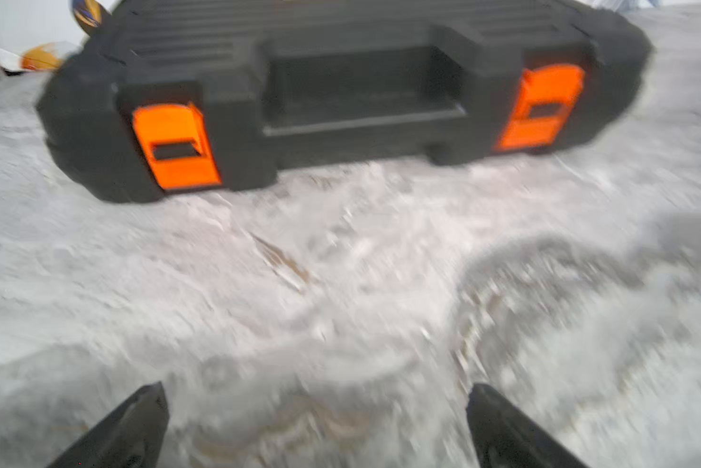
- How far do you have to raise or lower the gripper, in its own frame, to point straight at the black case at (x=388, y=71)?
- Up 3.0in.
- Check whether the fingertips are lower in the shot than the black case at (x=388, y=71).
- Yes.
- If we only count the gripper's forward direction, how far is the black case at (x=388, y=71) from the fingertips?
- Approx. 6.6in.
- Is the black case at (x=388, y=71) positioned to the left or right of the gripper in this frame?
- Right.
